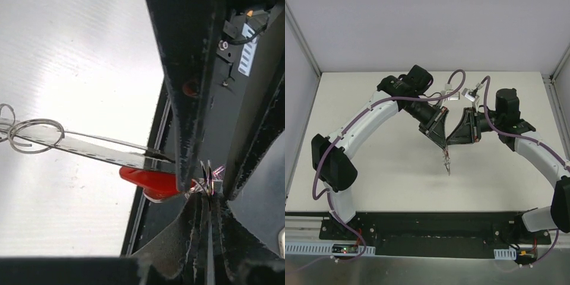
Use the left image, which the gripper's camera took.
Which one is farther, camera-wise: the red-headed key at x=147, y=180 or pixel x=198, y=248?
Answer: red-headed key at x=147, y=180
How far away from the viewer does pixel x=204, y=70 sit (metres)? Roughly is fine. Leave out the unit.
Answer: 0.09
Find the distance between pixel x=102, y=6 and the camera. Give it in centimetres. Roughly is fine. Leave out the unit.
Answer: 37
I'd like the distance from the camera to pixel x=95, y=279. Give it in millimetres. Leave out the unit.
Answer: 34
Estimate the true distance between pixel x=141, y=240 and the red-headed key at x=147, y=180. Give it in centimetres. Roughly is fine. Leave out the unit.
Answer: 29
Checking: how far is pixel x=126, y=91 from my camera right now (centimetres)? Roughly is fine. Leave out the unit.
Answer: 39
